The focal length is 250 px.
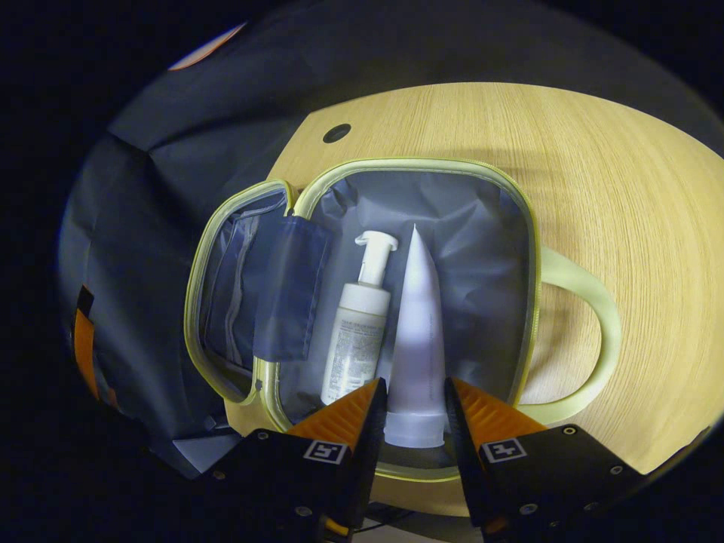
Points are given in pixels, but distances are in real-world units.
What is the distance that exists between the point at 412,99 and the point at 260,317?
39.9 centimetres

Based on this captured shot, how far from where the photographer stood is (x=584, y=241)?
0.155 metres

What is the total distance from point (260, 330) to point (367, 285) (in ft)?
0.355

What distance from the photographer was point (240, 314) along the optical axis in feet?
0.922

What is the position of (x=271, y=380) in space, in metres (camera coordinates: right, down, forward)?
(-0.088, 0.111, 0.193)

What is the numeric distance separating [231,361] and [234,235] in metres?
0.201

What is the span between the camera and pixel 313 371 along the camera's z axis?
224 mm

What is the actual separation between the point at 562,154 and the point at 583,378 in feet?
0.908

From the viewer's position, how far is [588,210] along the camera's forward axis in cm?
15.4

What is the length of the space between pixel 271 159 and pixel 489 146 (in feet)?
1.527

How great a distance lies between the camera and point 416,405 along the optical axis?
0.115 metres

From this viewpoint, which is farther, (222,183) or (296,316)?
(222,183)

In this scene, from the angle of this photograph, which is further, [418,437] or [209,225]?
[209,225]

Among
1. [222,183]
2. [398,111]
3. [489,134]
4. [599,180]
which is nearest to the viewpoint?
[599,180]

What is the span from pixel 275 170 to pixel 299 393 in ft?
1.332

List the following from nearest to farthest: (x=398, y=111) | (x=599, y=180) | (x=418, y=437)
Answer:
(x=418, y=437), (x=599, y=180), (x=398, y=111)

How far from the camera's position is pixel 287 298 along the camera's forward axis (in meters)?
0.210

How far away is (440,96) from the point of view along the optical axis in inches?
10.52

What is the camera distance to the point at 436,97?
0.270 m

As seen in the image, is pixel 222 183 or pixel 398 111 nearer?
pixel 398 111

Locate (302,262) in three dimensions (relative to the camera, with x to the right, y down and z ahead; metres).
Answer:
(-0.057, -0.009, 0.223)

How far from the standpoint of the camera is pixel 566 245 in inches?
6.45

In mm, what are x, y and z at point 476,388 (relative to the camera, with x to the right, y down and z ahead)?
(61, 76, 111)
